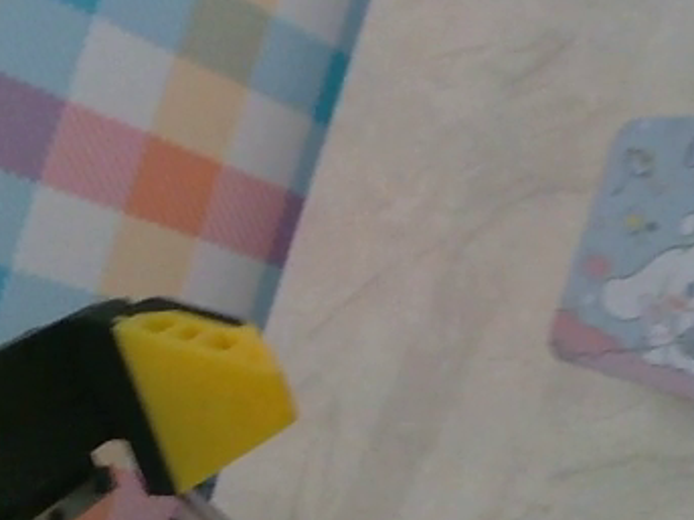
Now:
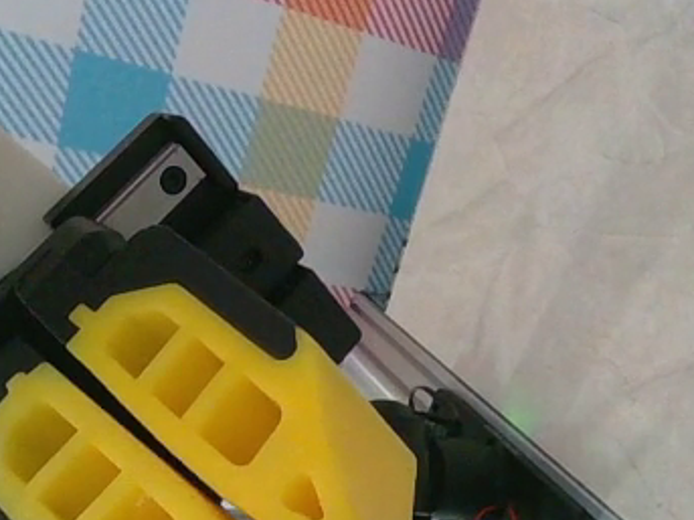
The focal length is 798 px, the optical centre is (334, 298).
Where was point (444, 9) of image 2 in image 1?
[272, 223]
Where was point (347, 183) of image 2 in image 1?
hidden
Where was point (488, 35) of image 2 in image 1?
[306, 246]
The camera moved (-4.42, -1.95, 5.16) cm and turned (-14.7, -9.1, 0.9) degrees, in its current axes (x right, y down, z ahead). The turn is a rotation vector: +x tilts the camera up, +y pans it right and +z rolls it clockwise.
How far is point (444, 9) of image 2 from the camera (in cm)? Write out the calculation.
Match in image 1: (272, 223)
Lens distortion: small
With the camera's turn undone = (272, 223) rotated by (14.7, 9.1, -0.9) degrees = (397, 6)
Shift in x = 397 - 444 = -47 px
Pixels from centre = 397 - 334 = 63 px
Depth = (focal length * move right - pixels from centre * move ahead) / shift = (798 * (-4.42) - 63 * 5.16) / (-47) = (-3527.16 - 325.08) / (-47) = -3852.24 / (-47) = 82.0 cm
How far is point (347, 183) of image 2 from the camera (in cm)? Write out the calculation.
Match in image 1: hidden, so can't triangulate
Depth by eye ~ 83.8 cm
